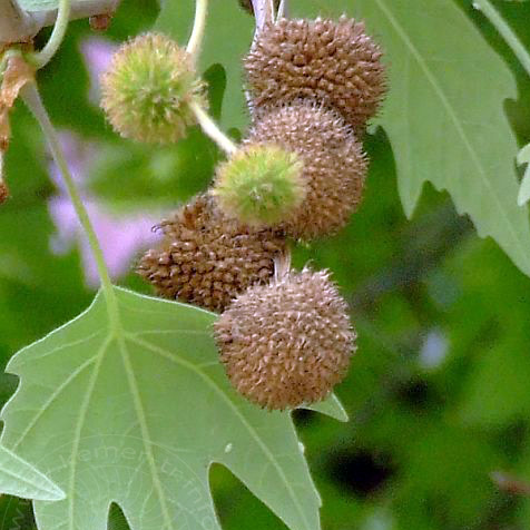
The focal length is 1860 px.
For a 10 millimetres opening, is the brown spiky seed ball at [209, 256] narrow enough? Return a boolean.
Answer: False
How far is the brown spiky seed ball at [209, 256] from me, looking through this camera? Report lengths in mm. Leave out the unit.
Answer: 318
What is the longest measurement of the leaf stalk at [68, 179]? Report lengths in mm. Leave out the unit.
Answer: 42
